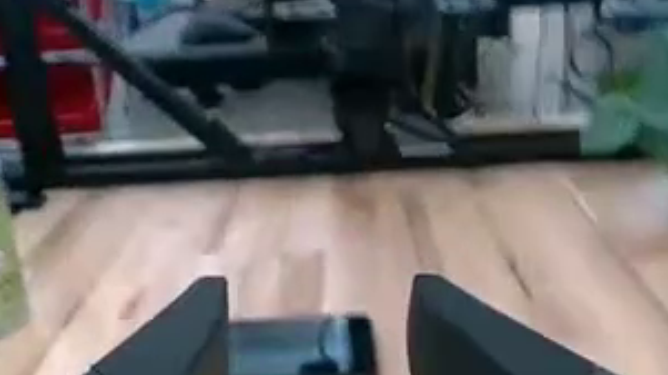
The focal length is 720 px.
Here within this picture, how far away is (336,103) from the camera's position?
0.759m

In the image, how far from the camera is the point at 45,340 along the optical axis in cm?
47.9

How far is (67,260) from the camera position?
60.4cm

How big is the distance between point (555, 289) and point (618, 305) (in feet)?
0.134

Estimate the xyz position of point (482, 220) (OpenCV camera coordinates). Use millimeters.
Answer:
(126, 29, 640)

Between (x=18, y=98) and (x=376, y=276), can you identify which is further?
(x=18, y=98)

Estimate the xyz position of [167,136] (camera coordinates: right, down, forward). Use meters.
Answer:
(-0.207, -0.063, 0.867)

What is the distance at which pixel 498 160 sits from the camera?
2.569 feet

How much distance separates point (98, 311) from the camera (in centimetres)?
51.5

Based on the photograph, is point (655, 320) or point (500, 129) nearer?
point (655, 320)

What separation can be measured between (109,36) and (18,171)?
19.1 centimetres

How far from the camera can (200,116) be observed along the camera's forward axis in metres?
0.787

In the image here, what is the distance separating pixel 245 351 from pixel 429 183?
35.0 cm

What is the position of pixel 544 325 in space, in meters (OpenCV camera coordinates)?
(0.132, 0.088, 0.473)

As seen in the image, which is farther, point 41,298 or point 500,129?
point 500,129

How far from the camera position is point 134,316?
1.656 ft

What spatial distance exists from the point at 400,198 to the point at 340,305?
0.216m

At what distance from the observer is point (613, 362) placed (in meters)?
0.431

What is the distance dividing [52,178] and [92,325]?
0.354 m

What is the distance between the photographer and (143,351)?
73mm

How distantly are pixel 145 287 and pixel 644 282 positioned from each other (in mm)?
363
